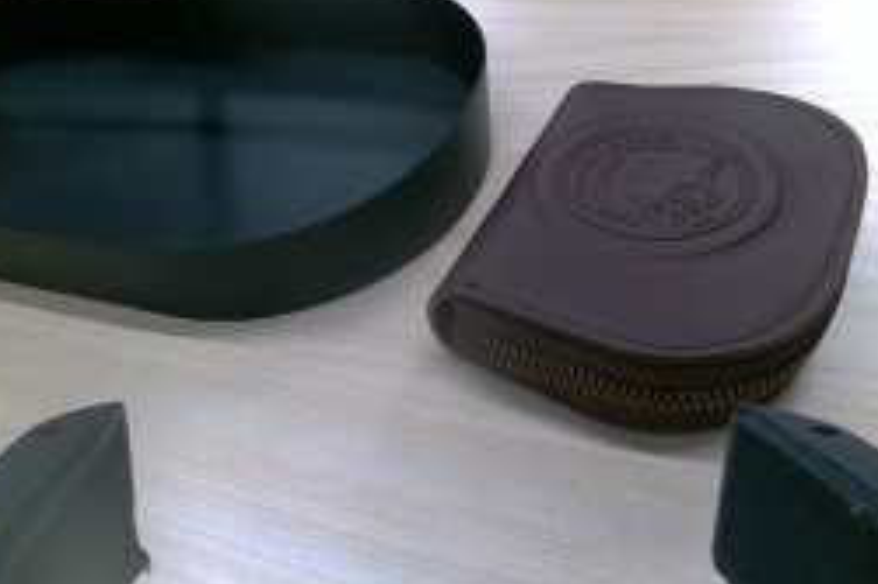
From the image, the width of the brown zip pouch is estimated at 8.4 cm.
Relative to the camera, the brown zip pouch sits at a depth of 17.7 cm.
